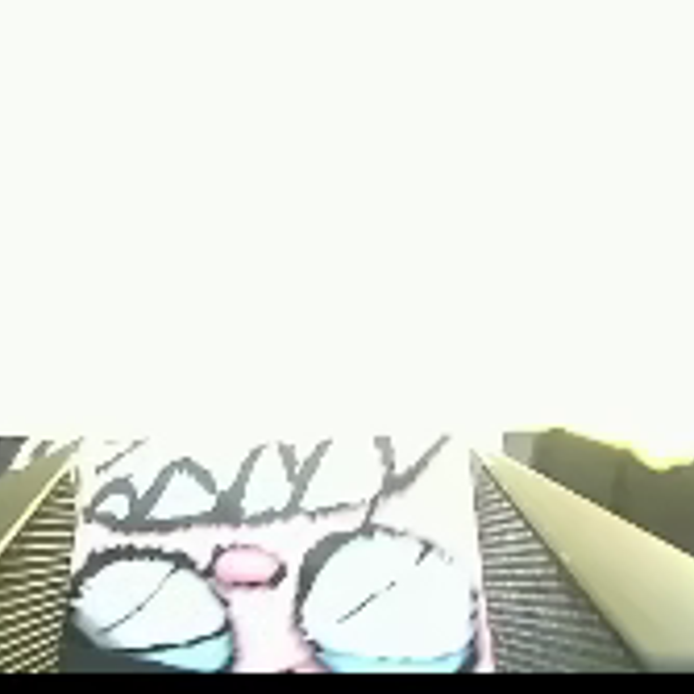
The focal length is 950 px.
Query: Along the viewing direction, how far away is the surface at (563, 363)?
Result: 31.4 cm
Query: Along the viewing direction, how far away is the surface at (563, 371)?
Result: 31.3 cm
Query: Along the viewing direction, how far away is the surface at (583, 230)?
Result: 31.1 cm
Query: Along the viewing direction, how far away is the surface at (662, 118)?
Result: 29.9 cm
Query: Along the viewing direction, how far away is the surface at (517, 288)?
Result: 32.2 cm
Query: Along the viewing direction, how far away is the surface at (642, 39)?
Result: 30.2 cm
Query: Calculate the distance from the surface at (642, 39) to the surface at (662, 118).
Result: 2.6 cm
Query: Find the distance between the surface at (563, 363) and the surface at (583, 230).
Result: 4.3 cm
